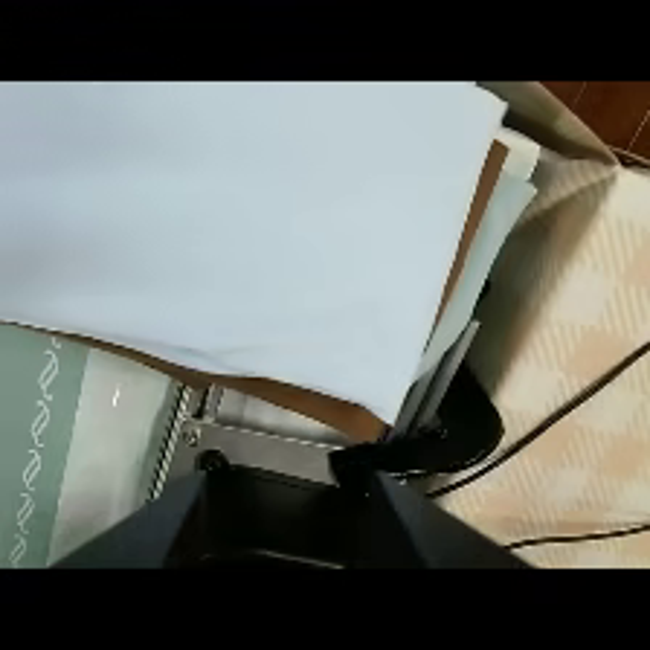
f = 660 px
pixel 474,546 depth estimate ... 14.0 cm
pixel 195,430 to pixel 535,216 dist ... 26.7 cm
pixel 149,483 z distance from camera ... 46.6 cm
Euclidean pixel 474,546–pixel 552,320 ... 34.9 cm
